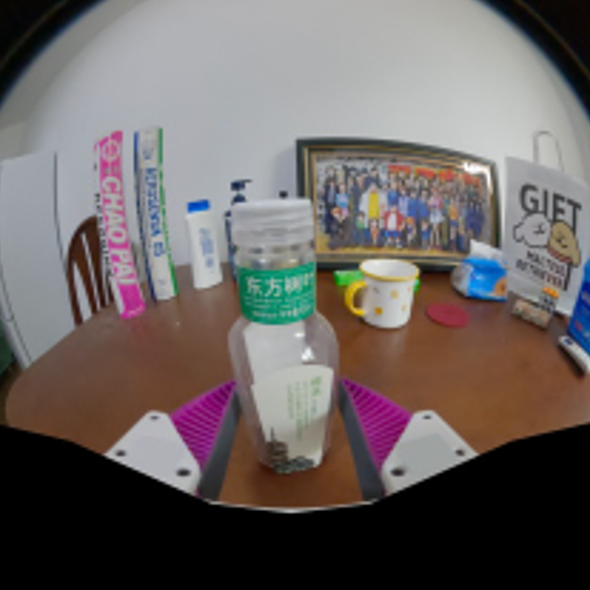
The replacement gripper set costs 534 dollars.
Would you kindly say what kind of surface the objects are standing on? A brown wooden table
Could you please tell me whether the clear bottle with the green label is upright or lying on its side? Upright
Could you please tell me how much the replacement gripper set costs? 534 dollars
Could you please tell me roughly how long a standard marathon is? About 42.2 kilometres
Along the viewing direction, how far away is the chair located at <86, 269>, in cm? Roughly 73.3 centimetres
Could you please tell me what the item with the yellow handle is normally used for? Holding drinks
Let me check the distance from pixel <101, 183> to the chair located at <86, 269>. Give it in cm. Roughly 64.3 centimetres
